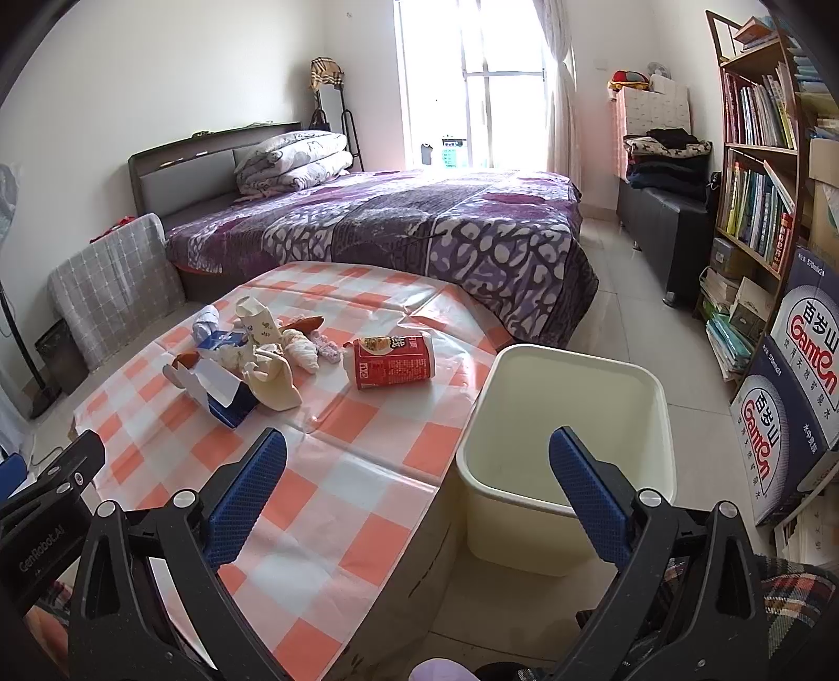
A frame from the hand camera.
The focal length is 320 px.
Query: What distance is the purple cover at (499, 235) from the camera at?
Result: 59.1 centimeters
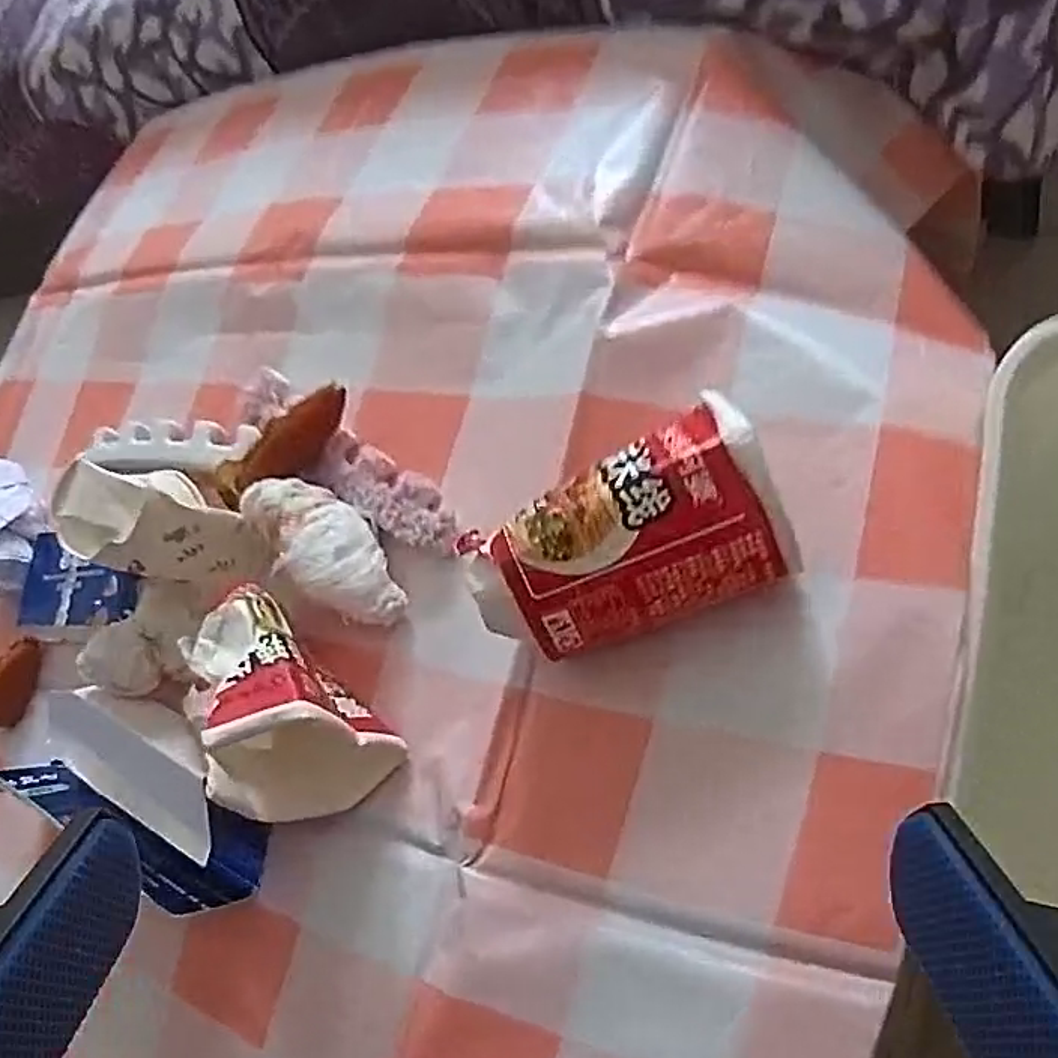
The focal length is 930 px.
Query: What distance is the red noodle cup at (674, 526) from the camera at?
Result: 27.5 centimeters
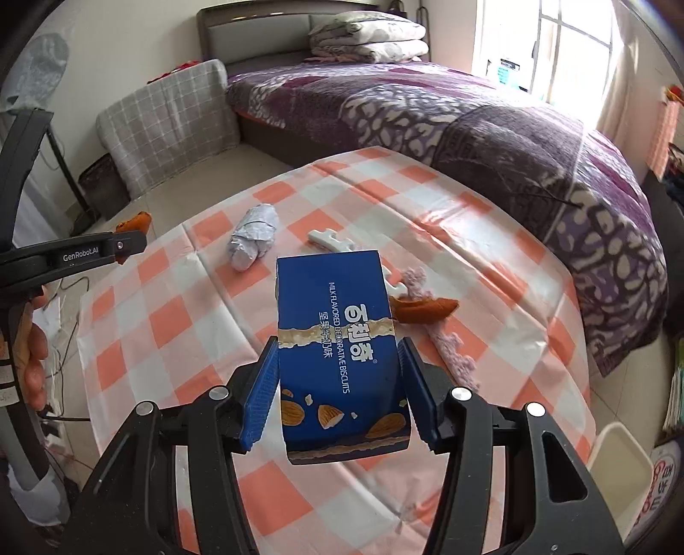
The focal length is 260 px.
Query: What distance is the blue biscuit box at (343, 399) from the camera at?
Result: 9.7 centimeters
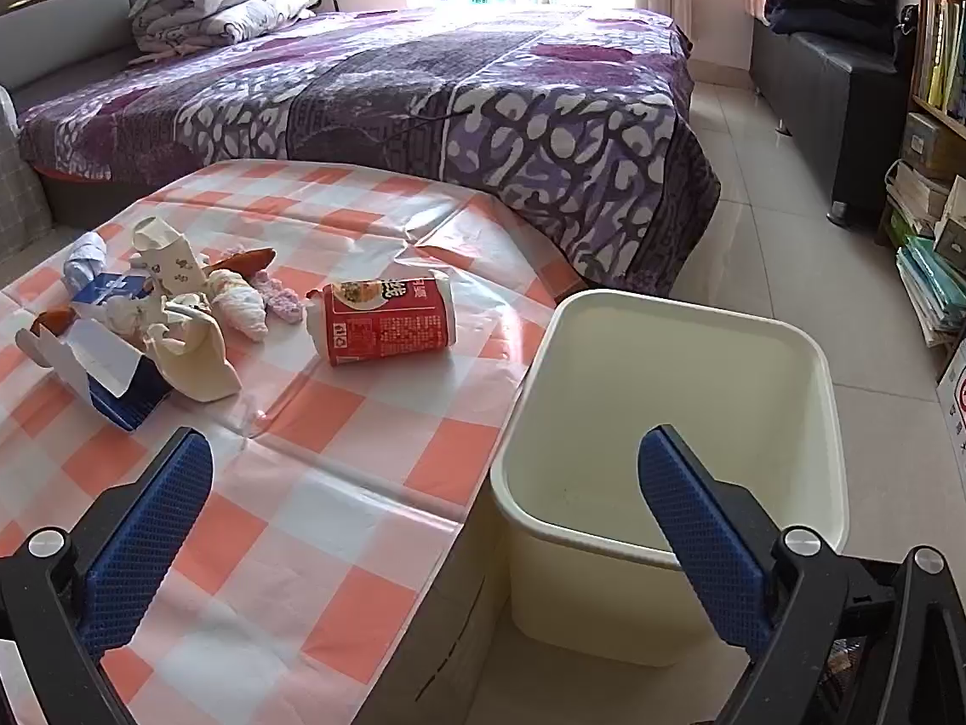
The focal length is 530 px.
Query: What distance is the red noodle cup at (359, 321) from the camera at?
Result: 34.8 centimeters
